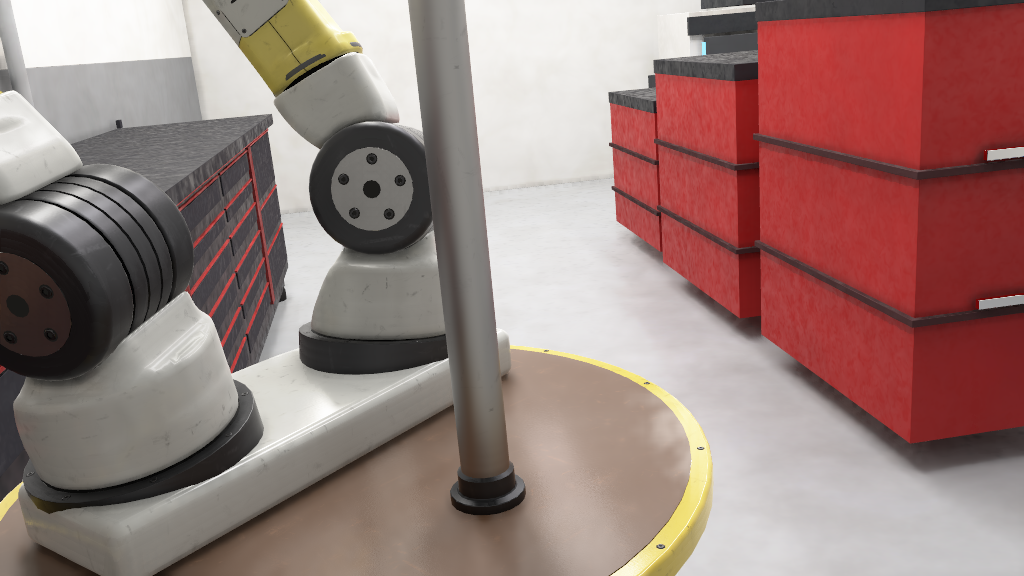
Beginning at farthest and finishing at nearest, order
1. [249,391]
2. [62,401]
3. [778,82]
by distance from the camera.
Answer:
[778,82]
[249,391]
[62,401]

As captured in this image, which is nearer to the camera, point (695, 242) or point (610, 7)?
point (695, 242)

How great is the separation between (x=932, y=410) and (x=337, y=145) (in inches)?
81.16

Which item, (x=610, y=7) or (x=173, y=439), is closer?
(x=173, y=439)

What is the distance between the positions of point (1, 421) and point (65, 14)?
11.184 ft

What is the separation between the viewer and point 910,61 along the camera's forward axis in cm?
219.3

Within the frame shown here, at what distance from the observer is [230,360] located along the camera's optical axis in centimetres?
290.7

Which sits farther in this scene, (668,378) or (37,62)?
(37,62)

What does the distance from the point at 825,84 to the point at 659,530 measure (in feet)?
7.489

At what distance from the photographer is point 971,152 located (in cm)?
221.9

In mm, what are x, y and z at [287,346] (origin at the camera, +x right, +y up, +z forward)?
(-973, -254, 3970)

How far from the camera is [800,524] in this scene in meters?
2.260

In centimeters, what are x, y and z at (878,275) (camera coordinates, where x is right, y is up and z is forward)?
(98.4, 3.4, 245.8)

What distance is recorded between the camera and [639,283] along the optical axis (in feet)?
14.606

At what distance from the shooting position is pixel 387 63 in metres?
7.041

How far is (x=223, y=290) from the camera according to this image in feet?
9.594

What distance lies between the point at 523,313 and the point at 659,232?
0.905 metres

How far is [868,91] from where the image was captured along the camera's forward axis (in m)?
2.395

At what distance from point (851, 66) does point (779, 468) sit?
3.652ft

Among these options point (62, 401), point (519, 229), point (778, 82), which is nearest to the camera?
point (62, 401)

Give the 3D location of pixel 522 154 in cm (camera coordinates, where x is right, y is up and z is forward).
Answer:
(8.5, 107.6, 737.9)

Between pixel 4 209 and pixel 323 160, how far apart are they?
0.292 m

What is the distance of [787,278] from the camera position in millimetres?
3031
